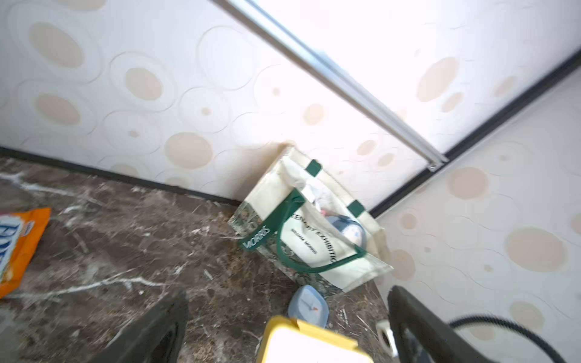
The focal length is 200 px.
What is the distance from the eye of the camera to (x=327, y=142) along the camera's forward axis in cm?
59.0

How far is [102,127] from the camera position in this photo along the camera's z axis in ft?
1.33

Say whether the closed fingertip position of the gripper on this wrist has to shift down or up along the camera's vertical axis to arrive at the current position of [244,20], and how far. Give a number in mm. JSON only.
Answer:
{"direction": "up", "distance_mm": 303}

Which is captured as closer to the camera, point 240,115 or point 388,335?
point 388,335

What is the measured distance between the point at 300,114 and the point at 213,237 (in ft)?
1.16

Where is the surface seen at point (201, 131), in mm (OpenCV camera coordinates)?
(-198, -108, 467)

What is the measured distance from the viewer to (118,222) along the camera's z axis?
395mm

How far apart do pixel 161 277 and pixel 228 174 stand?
27.9 cm

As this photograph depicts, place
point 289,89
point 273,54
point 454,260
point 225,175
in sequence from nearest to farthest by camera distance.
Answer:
point 273,54 < point 289,89 < point 225,175 < point 454,260

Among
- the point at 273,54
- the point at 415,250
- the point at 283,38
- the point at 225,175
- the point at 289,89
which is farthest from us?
the point at 415,250

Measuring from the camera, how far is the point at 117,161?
1.516 feet

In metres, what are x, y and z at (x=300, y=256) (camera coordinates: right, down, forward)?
(0.030, 0.165, 0.477)

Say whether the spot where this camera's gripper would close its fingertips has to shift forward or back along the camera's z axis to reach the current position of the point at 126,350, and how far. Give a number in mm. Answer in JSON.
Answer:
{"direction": "back", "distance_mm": 35}

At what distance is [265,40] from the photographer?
36.8 centimetres

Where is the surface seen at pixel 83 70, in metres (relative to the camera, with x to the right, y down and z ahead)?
(-0.338, -0.171, 0.334)

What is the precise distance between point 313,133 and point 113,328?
53.1cm

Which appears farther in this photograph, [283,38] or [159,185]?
[159,185]

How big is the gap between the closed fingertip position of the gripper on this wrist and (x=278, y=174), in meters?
0.35

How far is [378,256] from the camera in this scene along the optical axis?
0.46 m

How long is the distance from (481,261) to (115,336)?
2.921ft

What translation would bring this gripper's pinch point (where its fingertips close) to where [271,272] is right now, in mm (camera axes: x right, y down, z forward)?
(-43, 170, 431)

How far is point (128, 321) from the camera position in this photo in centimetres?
31.9

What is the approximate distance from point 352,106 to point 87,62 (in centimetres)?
52.6

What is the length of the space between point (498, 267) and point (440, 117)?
437mm

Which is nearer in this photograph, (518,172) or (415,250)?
(518,172)

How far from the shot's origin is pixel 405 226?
31.35 inches

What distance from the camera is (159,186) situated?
0.49 meters
